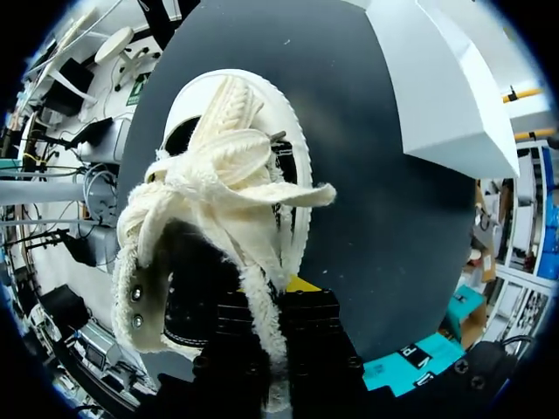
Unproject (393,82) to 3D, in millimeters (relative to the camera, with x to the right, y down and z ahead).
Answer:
(184, -204, 207)

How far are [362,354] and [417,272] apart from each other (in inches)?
6.97

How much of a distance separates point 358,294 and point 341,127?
8.78 inches

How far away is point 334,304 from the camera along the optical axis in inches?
2.91

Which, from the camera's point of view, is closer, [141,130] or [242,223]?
[242,223]

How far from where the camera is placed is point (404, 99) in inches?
7.57

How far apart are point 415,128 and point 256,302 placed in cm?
26.8

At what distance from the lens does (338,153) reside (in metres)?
0.206

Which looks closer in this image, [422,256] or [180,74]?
[180,74]

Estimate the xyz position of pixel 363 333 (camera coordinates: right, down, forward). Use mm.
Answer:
(134, 205, 225)

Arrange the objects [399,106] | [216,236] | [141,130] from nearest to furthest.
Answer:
1. [216,236]
2. [141,130]
3. [399,106]

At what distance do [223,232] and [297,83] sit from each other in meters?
0.215

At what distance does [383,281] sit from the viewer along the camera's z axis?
22.1 cm

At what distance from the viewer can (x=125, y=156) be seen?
179 mm

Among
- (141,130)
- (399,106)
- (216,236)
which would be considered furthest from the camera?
(399,106)

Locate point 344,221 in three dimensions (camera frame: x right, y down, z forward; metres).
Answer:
(0.076, 0.016, 0.211)

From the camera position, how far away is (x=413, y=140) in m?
0.192

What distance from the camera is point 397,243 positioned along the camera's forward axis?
0.723 feet

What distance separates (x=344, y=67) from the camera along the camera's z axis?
0.662 ft

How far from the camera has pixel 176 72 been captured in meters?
0.180

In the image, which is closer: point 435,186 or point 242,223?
point 242,223

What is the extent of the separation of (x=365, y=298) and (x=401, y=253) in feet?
0.272

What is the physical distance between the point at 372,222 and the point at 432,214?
13.2cm
